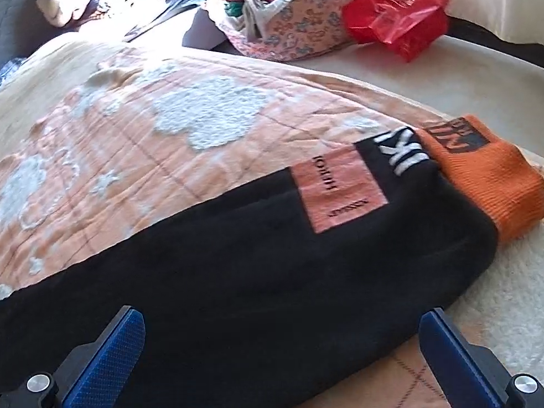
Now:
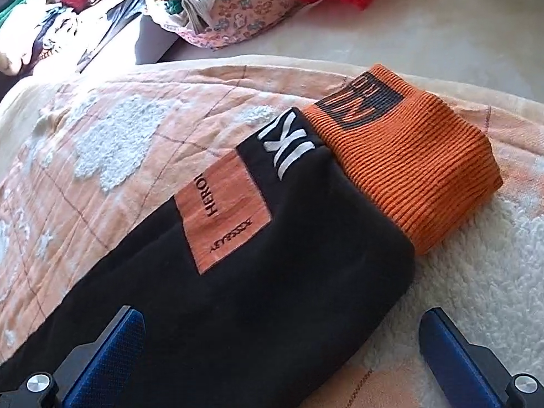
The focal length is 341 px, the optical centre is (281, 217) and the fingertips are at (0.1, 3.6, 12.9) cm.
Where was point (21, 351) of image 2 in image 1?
[53, 281]
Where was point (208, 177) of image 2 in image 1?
[327, 160]
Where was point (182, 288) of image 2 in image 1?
[295, 242]
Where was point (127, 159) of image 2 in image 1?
[225, 127]
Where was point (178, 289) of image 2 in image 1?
[291, 242]
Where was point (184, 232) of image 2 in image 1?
[300, 197]
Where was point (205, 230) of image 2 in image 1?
[323, 199]
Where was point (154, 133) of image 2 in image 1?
[258, 113]
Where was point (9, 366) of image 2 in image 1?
[31, 292]
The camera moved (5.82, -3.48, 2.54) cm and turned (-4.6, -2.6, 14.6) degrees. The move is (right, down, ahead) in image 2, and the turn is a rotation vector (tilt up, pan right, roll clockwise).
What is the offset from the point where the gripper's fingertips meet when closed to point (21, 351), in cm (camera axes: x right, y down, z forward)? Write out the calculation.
Same point in image 1: (53, 281)
Lens distortion: too large to triangulate
Depth ~ 18.0 cm
Right of the camera ~ -19.0 cm
Down from the camera ~ 9.9 cm
From the fingertips = (right, down, depth) - fingertips = (-19.0, 9.9, 18.0) - (0.1, 3.6, 12.9) = (-19.1, 6.3, 5.1) cm
Is that point where the fingertips would close? no
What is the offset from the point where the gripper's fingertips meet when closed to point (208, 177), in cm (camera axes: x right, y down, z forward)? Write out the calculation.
Same point in image 1: (327, 160)
Lens distortion: small
With the camera's turn undone = (327, 160) rotated by (4.6, 2.6, -14.6) degrees = (324, 119)
Shift in x = 324 - 208 = 116 px
Pixels from centre = 324 - 281 = 43 px
Depth = (focal length * move right - pixels from centre * move ahead) / shift = (341 * 5.82 - 43 * 2.54) / 116 = (1984.62 - 109.22) / 116 = 1875.4 / 116 = 16.2 cm
Right of the camera = (x - centre x) * depth / focal length = (208 - 281) * 16.2 / 341 = -3.5 cm
Down from the camera = (y - centre y) * depth / focal length = (177 - 217) * 16.2 / 341 = -1.9 cm
From the fingertips = (right, down, depth) - fingertips = (-3.5, -1.9, 16.2) - (0.1, 3.6, 12.9) = (-3.6, -5.5, 3.3) cm
Is that point where the fingertips would close? no
